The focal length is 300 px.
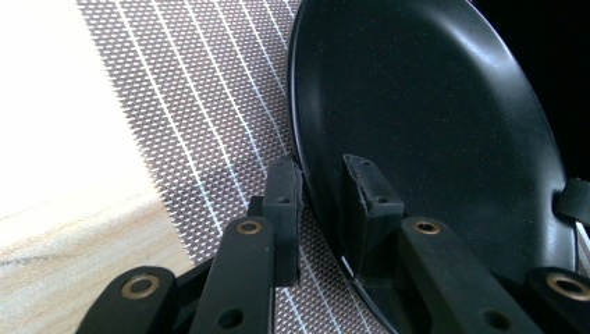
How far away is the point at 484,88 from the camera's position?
0.199 meters

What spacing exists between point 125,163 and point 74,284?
0.121 feet

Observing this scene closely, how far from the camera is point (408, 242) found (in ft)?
0.212

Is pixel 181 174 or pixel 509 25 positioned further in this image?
pixel 509 25

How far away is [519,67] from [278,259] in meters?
0.222

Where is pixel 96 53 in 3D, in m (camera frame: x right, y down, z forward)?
(-0.066, -0.038, 0.100)

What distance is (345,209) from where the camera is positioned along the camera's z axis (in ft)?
0.309

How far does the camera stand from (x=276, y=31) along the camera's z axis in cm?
14.1

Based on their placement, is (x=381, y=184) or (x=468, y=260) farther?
(x=381, y=184)

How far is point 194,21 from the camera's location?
12.1 cm

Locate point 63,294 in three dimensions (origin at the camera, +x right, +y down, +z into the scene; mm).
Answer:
(-63, 34, 81)

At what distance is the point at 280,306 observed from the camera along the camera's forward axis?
11.0cm

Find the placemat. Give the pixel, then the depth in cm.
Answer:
[208,105], 11.5 cm

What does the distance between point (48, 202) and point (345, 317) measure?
111mm

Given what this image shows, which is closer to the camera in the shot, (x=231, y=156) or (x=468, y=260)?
(x=468, y=260)

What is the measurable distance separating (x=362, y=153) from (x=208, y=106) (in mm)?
71

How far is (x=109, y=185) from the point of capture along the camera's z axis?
92 millimetres

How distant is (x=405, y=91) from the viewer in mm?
172
